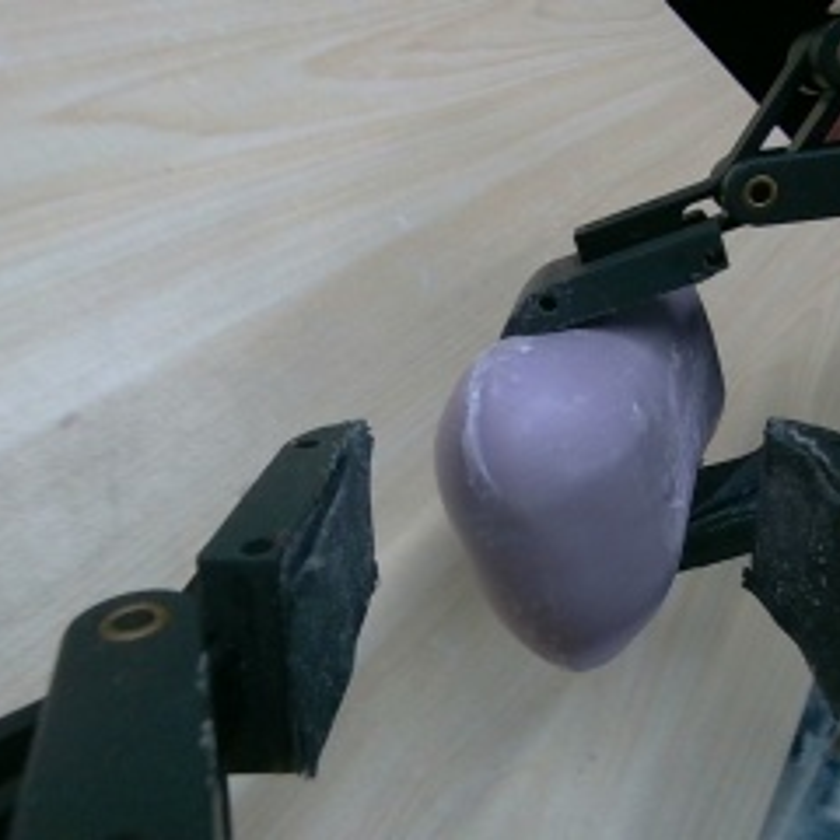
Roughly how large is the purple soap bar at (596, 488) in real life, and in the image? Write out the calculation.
True size ~ 5.0 cm
Edges: (553, 334), (636, 630)
Size in the image = sqrt((636 - 553)**2 + (630 - 334)**2) = 307 px
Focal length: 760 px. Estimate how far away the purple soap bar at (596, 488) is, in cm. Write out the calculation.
Distance from the camera = focal length * true size / size in the image = 760 * 5.0 / 307 = 12.4 cm
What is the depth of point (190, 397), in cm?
17.6
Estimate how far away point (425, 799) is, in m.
0.162
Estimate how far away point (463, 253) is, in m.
0.252
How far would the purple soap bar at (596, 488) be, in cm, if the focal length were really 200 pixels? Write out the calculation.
Distance from the camera = focal length * true size / size in the image = 200 * 5.0 / 307 = 3.3 cm
